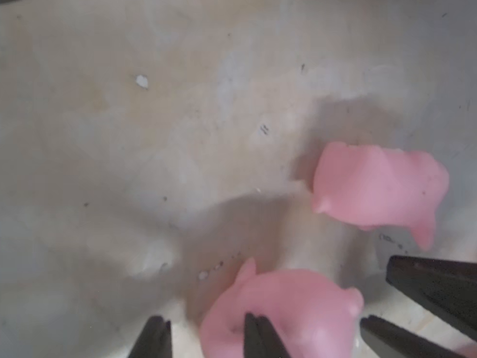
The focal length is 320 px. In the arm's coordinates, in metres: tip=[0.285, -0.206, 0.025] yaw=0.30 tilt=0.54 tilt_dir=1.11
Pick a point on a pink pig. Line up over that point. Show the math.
Pink pig: pixel (375, 186)
Where the gripper would land: (180, 297)
Offset right in the picture ≈ 0.054 m
Offset up in the picture ≈ 0.036 m
Picture right, in the arm's axes = (cos(yaw), sin(yaw)) = (cos(0.30), sin(0.30)) = (0.955, 0.296)
Picture up, in the arm's axes = (-sin(yaw), cos(yaw)) = (-0.296, 0.955)
Move = offset right × picture right + offset up × picture up = 0.054 × (0.955, 0.296) + 0.036 × (-0.296, 0.955) = (0.041, 0.050) m
Goal = tip + move = (0.285, -0.206) + (0.041, 0.050) = (0.326, -0.156) m
Distance to move = √(0.041² + 0.050²) = 0.065 m
Lined up before the move (within 0.02 m)? 0.065 ≥ 0.02, so no
